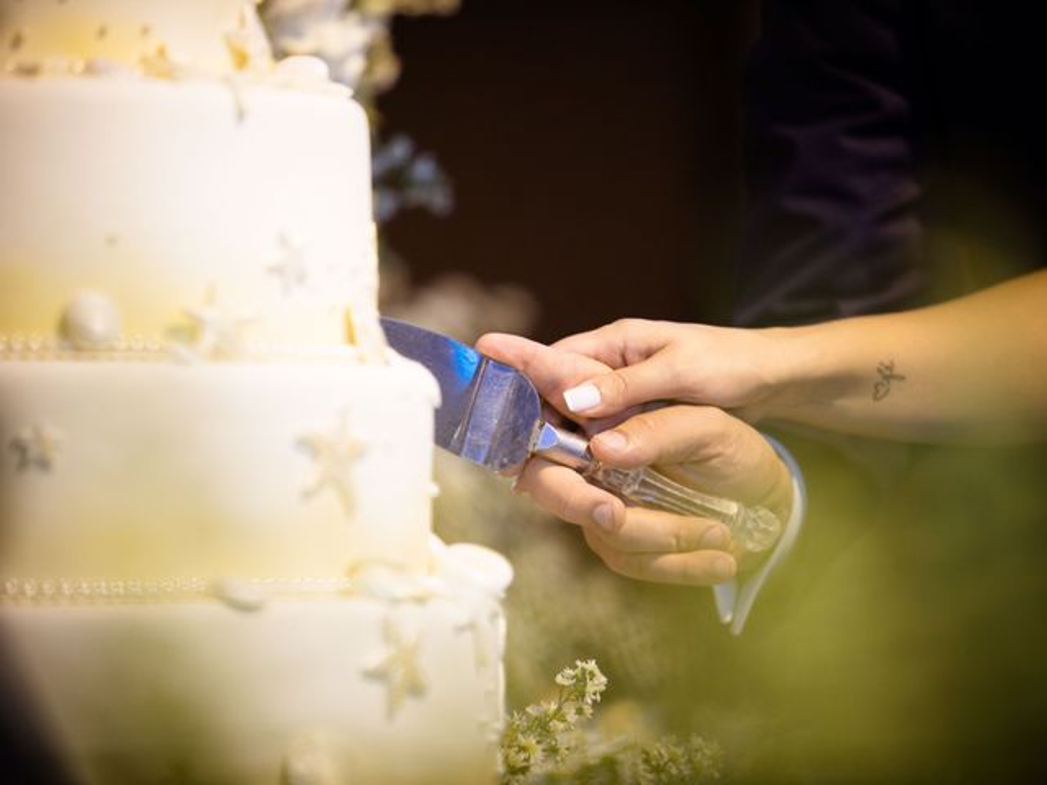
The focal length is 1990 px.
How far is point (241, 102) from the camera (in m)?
0.88
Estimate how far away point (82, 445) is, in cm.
85.1
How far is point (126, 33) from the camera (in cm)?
89.7
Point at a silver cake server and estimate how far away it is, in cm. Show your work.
Position in the image: (522, 432)
Endpoints: (381, 324), (768, 547)
Apparent size = sqrt((768 - 381)**2 + (547 - 324)**2) = 447 px
True size ~ 22.5 cm
Depth = focal length * true size / apparent size = 1990 * 22.5 / 447 = 100.2 cm
